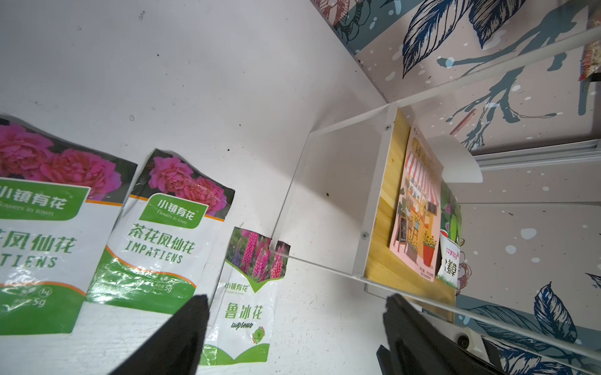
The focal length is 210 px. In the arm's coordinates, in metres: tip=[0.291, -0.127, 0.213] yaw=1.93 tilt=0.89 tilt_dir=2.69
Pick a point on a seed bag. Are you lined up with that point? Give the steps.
Seed bag: pixel (63, 182)
Going straight down, the gripper lands at: (183, 244)
Gap right in the picture ≈ -0.097 m
Gap up in the picture ≈ 0.060 m
Picture right, in the arm's axes = (cos(yaw), sin(yaw)) = (cos(1.93), sin(1.93)) = (-0.352, 0.936)
Picture up, in the arm's axes = (-sin(yaw), cos(yaw)) = (-0.936, -0.352)
Move = gap right · picture right + gap up · picture up = -0.097 · (-0.352, 0.936) + 0.060 · (-0.936, -0.352) = (-0.022, -0.112) m
Target = tip + move = (0.291, -0.127) + (-0.022, -0.112) = (0.269, -0.239) m
Length of the move = √((-0.022)² + (-0.112)²) = 0.114 m
Lined up (within 0.02 m)? 0.114 ≥ 0.02, so no
